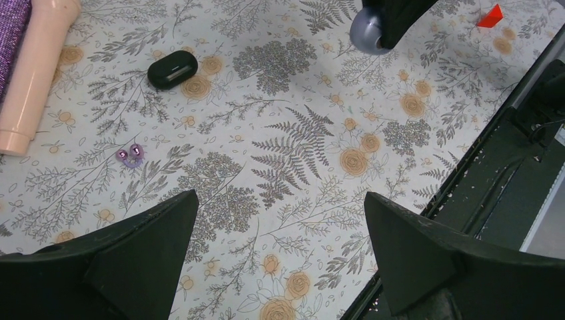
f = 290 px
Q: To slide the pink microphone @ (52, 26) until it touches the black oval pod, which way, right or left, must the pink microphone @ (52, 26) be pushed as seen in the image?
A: right
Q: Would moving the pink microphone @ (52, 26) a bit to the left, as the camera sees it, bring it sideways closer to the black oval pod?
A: no
